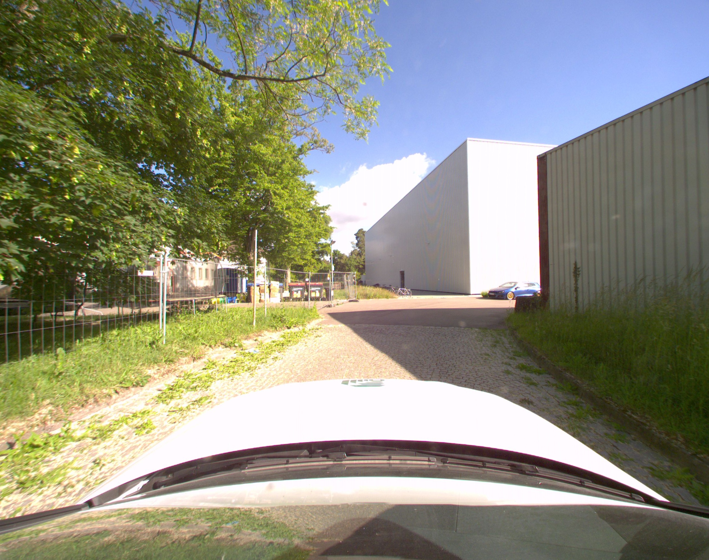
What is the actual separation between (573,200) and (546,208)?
933 mm

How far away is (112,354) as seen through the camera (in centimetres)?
418

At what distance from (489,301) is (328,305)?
1080cm

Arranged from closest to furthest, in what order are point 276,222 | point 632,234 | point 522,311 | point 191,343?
point 191,343
point 632,234
point 522,311
point 276,222

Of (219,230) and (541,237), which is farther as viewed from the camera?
(541,237)

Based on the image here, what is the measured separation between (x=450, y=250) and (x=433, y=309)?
16.7 metres

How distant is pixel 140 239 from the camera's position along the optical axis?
13.0 ft

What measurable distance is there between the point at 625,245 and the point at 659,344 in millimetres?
4828

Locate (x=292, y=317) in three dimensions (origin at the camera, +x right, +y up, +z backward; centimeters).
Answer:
(-229, -132, -902)

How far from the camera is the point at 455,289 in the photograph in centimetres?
2716

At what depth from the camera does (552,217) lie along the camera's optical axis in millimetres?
8746

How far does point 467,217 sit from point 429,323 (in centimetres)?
1914

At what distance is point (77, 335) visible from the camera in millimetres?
6802

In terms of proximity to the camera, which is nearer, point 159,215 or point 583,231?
point 159,215

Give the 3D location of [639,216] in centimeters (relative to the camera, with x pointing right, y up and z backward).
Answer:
(681, 149, -644)

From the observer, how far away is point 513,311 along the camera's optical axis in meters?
8.35

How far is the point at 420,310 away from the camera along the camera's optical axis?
12.7 meters

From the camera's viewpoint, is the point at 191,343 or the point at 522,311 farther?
the point at 522,311

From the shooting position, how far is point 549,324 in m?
5.98

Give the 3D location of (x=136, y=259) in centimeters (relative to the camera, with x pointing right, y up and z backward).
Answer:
(-332, 28, -394)

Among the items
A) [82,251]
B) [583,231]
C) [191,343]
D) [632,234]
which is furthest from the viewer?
[583,231]

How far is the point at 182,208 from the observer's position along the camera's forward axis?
497 centimetres

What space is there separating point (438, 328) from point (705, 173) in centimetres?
641
